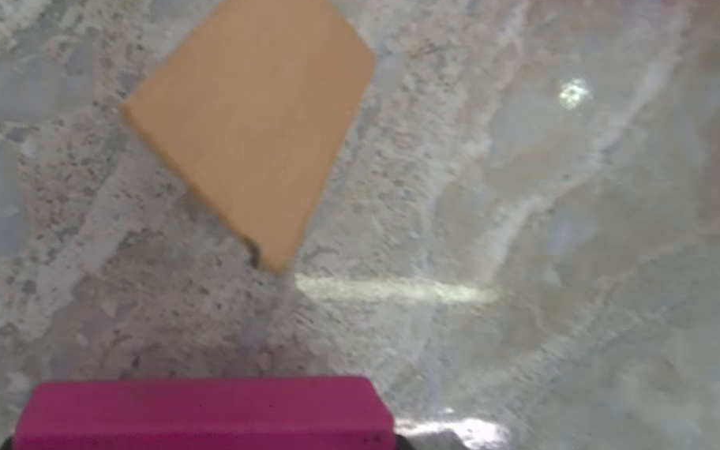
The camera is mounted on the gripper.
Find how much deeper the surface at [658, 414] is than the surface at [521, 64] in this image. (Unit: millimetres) I'd say 31 mm.
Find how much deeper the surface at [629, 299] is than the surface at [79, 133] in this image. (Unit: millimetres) I'd say 51 mm.
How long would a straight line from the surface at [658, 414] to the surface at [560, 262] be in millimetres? About 44 mm.
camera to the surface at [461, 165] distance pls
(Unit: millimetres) The depth is 121 mm.
